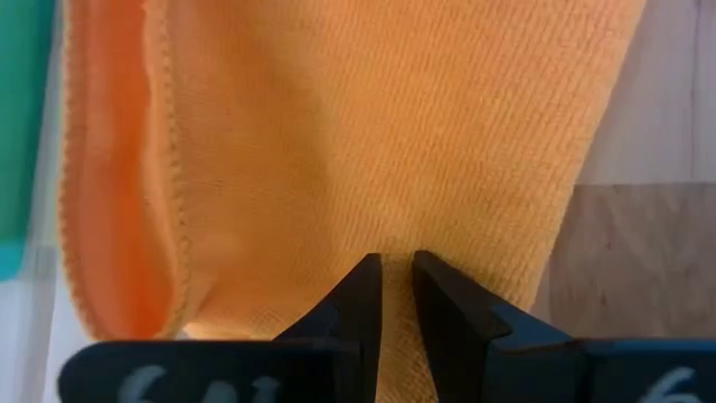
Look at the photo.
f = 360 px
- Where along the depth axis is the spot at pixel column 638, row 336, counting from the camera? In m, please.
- Roughly 0.086 meters.
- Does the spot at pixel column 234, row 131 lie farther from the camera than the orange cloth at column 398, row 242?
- Yep.
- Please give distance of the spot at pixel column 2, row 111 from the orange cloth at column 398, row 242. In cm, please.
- Roughly 27.7 centimeters.
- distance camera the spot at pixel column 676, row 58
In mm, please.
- Roughly 87 millimeters.
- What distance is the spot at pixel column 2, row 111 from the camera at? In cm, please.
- Roughly 22.9 centimeters.
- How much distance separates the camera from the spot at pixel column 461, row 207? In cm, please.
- Roughly 10.3 centimeters.
